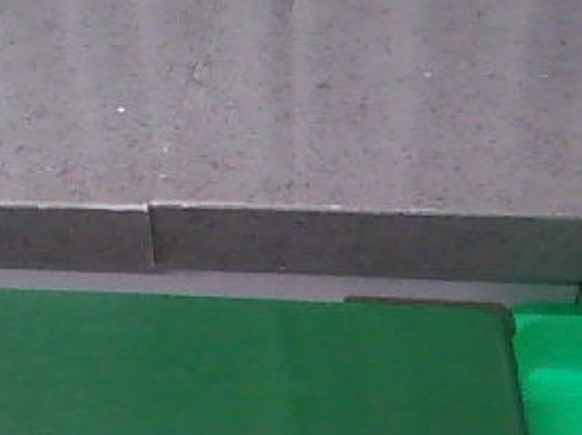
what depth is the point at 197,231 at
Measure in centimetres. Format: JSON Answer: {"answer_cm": 54.8}
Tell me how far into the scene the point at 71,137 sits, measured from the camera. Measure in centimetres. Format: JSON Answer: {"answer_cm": 60.5}
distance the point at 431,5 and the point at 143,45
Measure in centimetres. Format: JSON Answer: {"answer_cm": 21.2}
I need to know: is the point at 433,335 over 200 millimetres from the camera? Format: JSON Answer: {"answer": true}
